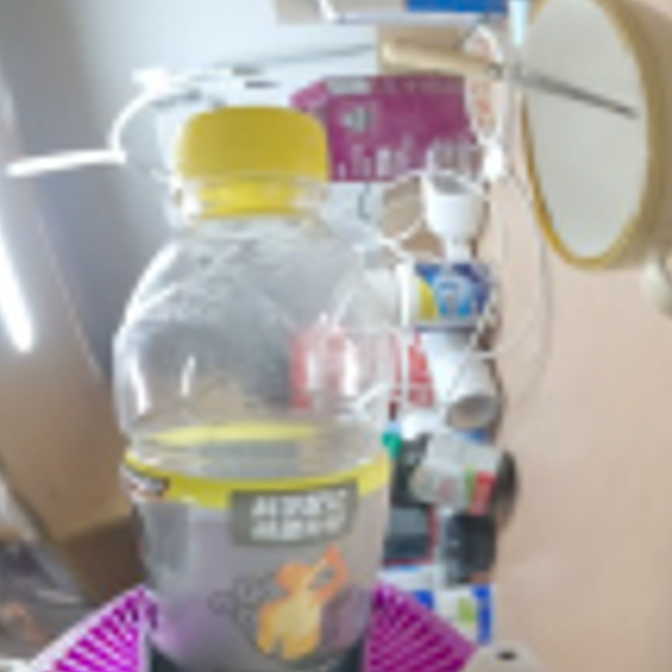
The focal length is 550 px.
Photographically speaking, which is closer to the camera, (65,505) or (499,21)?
(499,21)

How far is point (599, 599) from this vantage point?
0.841 ft

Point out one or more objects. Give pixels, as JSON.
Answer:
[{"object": "cream cup", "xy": [631, 141]}, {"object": "clear bottle", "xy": [241, 449]}]

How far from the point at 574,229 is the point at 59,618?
0.789 metres

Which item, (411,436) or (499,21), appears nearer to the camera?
(499,21)

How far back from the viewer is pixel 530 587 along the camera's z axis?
14.46 inches

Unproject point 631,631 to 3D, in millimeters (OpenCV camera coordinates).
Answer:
(156, 143, 215)

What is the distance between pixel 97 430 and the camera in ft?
2.147

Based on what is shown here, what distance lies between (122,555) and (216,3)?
2.535 ft

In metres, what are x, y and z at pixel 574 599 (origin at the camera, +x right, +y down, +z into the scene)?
(0.155, 0.159, 0.289)

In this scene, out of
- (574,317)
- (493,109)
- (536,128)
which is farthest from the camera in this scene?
(493,109)

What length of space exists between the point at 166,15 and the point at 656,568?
68.0 cm

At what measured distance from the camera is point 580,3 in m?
0.130

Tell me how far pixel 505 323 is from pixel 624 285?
0.660ft

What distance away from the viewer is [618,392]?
261 millimetres

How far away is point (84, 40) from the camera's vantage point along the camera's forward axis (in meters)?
0.544

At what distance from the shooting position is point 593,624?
0.258 m

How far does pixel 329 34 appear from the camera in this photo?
1.903 feet
